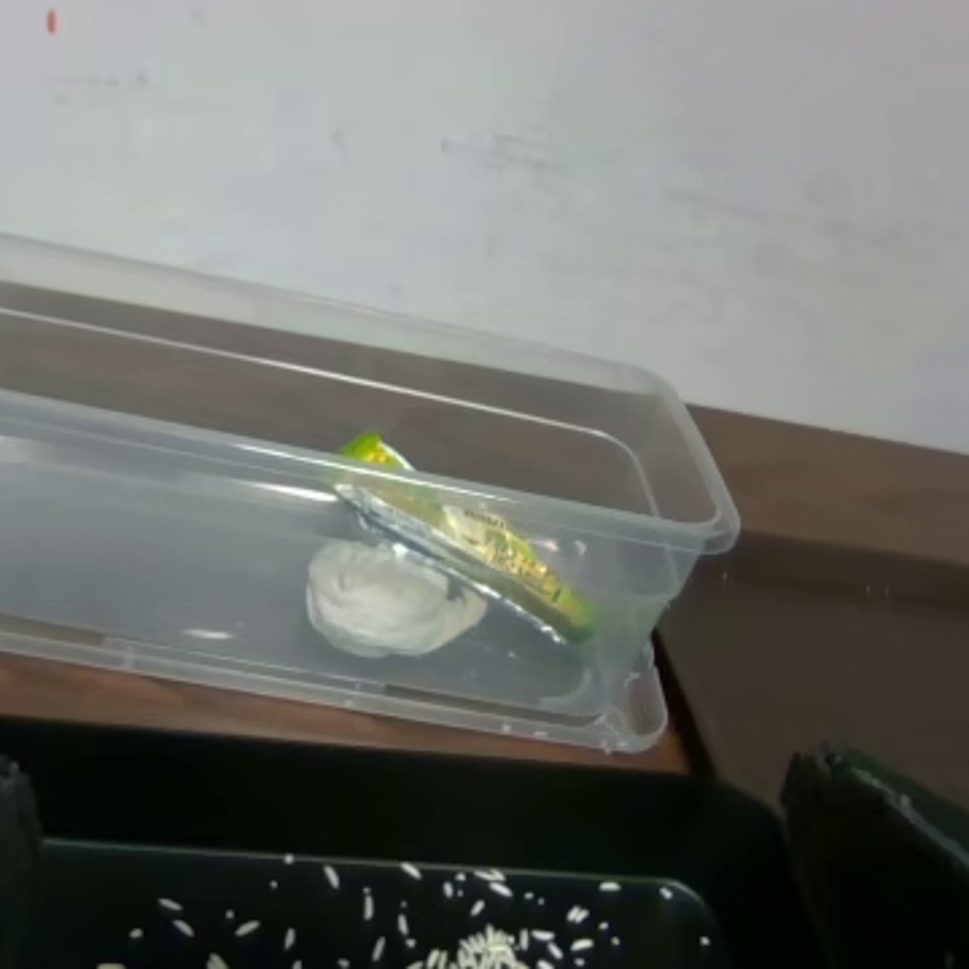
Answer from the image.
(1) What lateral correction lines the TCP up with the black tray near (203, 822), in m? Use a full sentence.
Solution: The off-center distance of the black tray near (203, 822) from the gripper centerline is 0.059 m to the left.
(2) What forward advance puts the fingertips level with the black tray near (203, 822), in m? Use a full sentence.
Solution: In the pointing direction, the distance still to close between the jaws and the black tray near (203, 822) is 0.116 m.
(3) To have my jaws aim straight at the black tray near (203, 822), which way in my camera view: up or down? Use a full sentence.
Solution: The gripper, to aim squarely at the black tray near (203, 822), must move in the image down.
